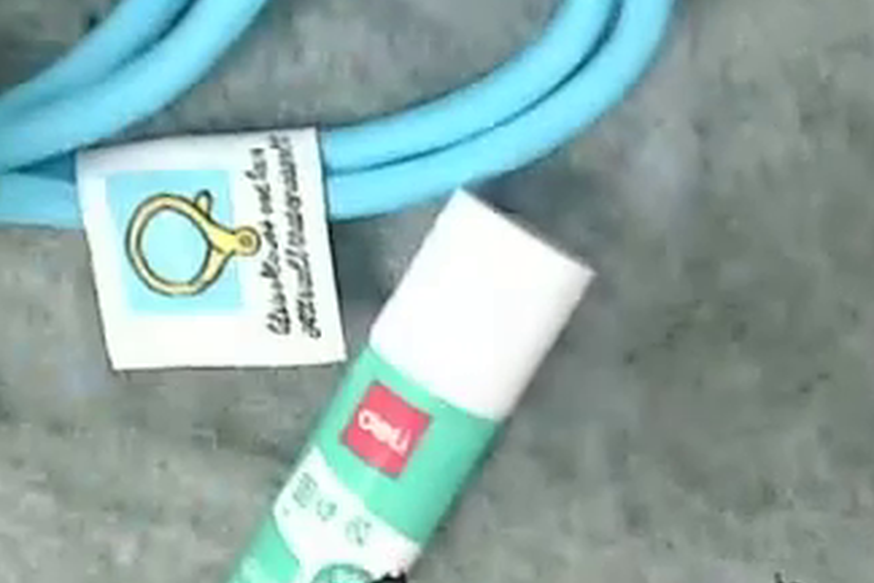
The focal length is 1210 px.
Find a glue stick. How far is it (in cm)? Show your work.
Pixel: (365, 506)
Opposite edges: (302, 453), (433, 533)
Span in the image = √((433 - 302)² + (533 - 453)²) = 153 px
Actual span ≈ 2.1 cm
Distance from the camera = focal length × actual span / span in the image = 1210 × 2.1 / 153 = 16.6 cm
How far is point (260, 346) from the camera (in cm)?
16.6
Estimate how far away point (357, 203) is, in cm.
16.0
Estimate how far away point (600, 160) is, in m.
0.164
